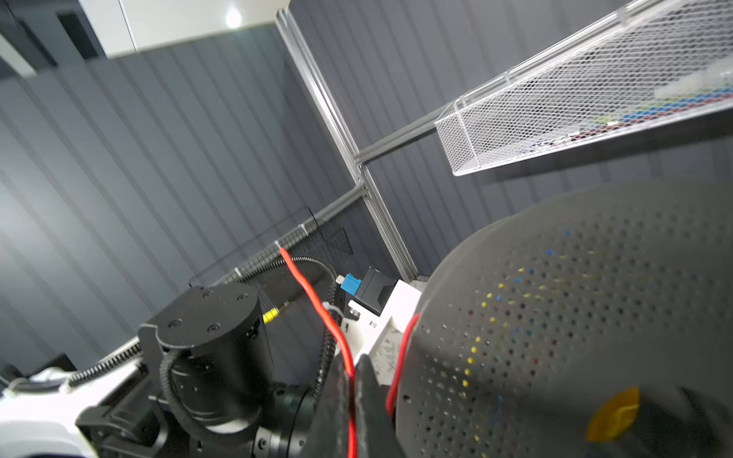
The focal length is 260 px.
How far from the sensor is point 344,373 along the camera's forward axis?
81 mm

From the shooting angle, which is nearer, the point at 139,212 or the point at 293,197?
the point at 139,212

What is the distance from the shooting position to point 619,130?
0.321 m

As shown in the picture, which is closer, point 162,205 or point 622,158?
point 622,158

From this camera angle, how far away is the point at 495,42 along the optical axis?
0.463 meters

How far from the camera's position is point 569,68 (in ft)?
1.243

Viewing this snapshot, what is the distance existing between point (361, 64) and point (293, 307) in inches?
26.47

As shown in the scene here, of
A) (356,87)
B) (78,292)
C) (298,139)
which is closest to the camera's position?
(78,292)

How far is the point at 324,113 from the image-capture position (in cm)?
84.4

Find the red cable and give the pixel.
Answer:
[312,297]

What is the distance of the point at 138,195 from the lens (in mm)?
573

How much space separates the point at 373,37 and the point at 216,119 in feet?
1.487

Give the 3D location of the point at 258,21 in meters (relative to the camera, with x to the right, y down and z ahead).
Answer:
(-0.323, -0.583, 0.744)

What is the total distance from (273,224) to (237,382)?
0.637 metres

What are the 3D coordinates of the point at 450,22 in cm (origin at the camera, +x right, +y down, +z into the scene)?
(15.9, -37.1, 49.4)

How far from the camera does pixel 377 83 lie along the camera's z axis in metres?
0.688

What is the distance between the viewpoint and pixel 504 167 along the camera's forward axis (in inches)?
22.55

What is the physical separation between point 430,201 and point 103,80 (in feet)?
2.775
